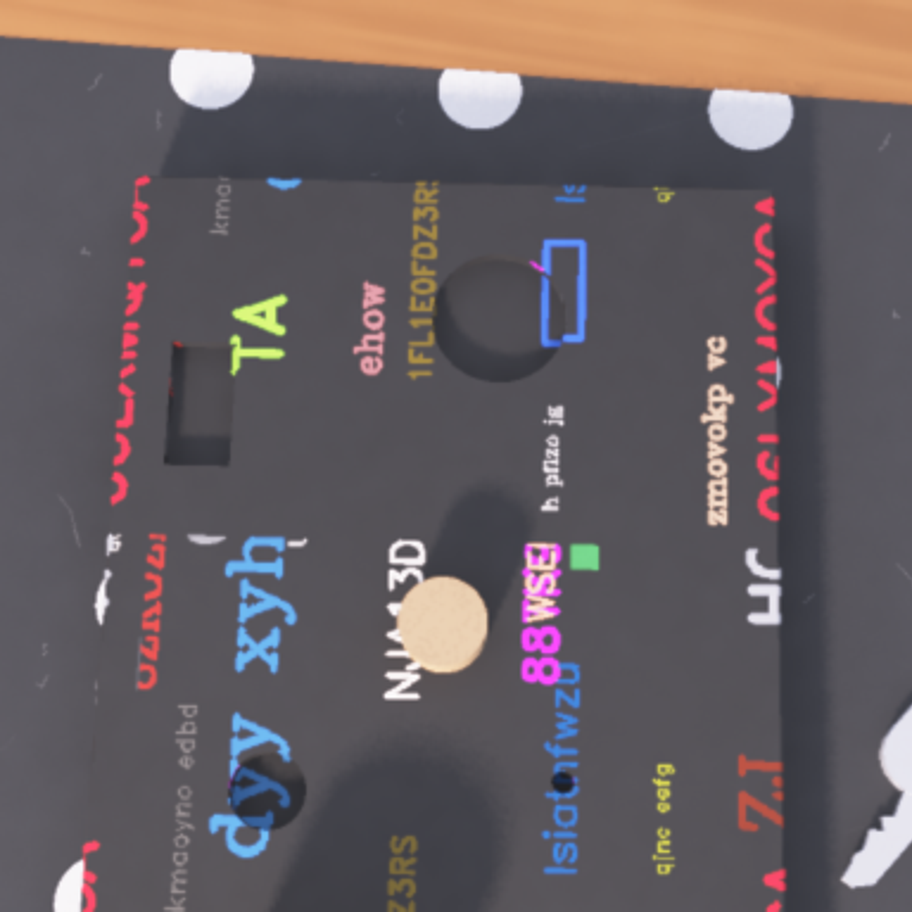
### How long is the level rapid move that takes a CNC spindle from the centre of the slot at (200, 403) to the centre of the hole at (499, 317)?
58 mm

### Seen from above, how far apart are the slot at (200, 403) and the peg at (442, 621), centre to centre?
62 mm

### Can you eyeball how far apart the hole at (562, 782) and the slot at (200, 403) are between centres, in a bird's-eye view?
96 mm

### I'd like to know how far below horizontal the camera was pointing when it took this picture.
76 deg

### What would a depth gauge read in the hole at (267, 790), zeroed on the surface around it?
5 mm

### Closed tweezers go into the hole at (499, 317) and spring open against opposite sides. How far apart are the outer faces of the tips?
26 mm

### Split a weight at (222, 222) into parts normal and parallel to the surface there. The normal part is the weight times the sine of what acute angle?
90 deg

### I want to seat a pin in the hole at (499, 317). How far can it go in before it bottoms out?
3 mm

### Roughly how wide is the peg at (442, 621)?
16 mm

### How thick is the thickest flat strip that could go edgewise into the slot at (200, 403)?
12 mm

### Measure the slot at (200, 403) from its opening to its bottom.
3 mm

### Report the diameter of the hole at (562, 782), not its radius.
4 mm

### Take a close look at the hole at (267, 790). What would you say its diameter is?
14 mm

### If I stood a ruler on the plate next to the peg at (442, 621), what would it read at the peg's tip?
10 mm

